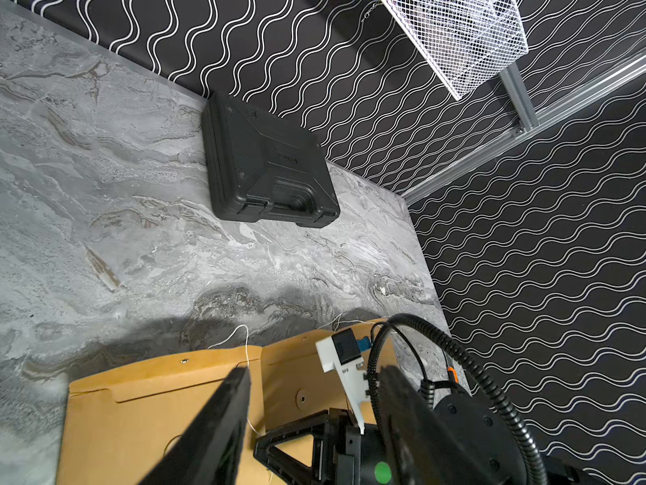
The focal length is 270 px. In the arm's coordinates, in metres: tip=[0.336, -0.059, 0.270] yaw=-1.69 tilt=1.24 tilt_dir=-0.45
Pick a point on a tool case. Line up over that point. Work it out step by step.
Tool case: pixel (268, 172)
Spot straight below the gripper: (127, 421)
Gap right in the image ≈ 0.066 m
Gap up in the image ≈ 0.298 m
Image right, in the arm's axes = (cos(yaw), sin(yaw)) = (cos(-1.69), sin(-1.69)) = (-0.119, -0.993)
Image up, in the arm's axes = (-sin(yaw), cos(yaw)) = (0.993, -0.119)
Move = gap right · image right + gap up · image up = 0.066 · (-0.119, -0.993) + 0.298 · (0.993, -0.119) = (0.288, -0.101) m
New position = tip + move = (0.336, -0.059) + (0.288, -0.101) = (0.624, -0.160) m
Distance to move = √(0.288² + (-0.101)²) = 0.305 m
Lined up to begin with (within 0.02 m)? 0.305 ≥ 0.02, so no
